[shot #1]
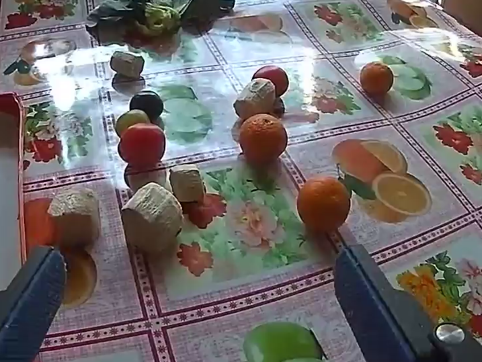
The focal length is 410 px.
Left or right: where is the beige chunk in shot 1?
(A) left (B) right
A
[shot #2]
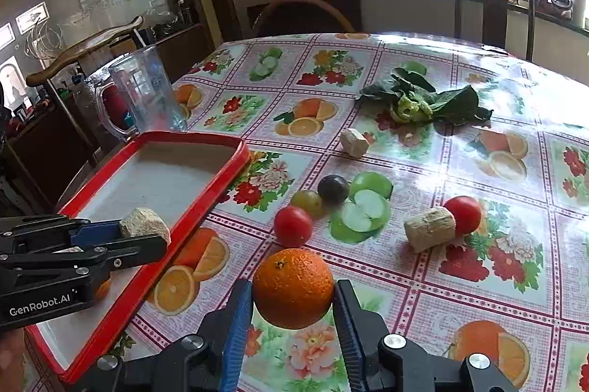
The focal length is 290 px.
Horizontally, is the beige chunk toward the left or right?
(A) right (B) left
A
